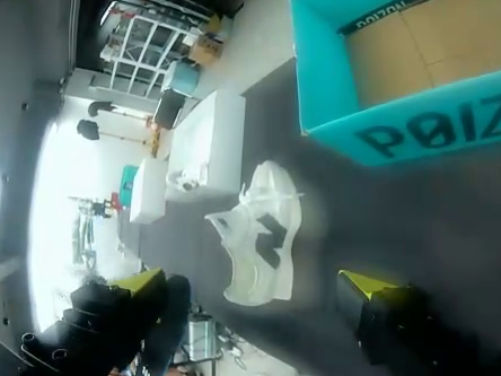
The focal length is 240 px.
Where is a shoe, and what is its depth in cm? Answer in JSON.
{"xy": [260, 232], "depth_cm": 41.8}
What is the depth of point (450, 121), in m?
0.167
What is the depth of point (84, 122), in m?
3.616
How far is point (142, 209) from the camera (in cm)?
114.6
